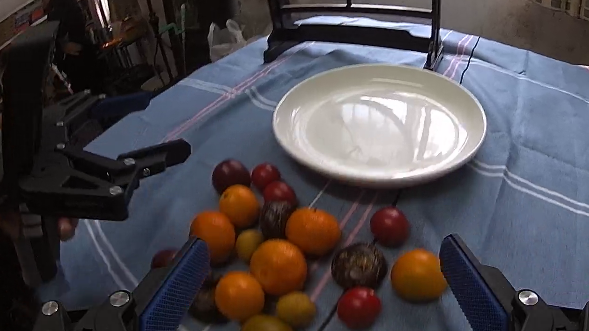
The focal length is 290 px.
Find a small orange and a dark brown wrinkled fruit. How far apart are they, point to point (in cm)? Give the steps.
Small orange: at (278, 265), depth ≈ 18.7 cm
Dark brown wrinkled fruit: at (359, 263), depth ≈ 19.8 cm
Difference in the image plane ≈ 5.7 cm
Depth difference = 19.8 − 18.7 = 1.1 cm
Straight-line distance = √(difference in the image plane² + depth difference²) = √(5.7² + 1.1²) = 5.8 cm
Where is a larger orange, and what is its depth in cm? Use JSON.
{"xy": [211, 225], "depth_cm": 21.5}
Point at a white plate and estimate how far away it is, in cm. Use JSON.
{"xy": [387, 127], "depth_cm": 34.9}
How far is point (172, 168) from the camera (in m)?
0.33
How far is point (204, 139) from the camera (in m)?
0.37
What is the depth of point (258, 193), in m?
0.29
